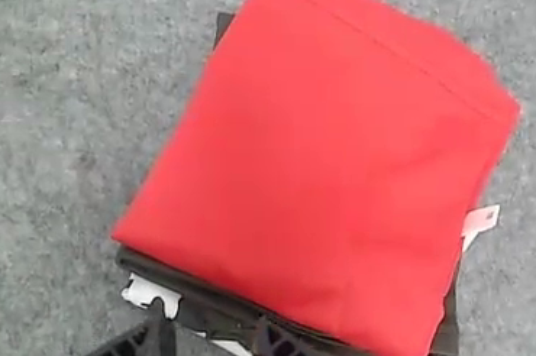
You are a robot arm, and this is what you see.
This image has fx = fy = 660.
(1) In this image, is the red cloth at (320, 172) narrower than 10 inches?
(A) Yes (B) No
Solution: A
(2) Depth estimate for the red cloth at (320, 172), please.
(A) 7 inches (B) 11 inches (C) 5 inches (D) 3 inches
Solution: B
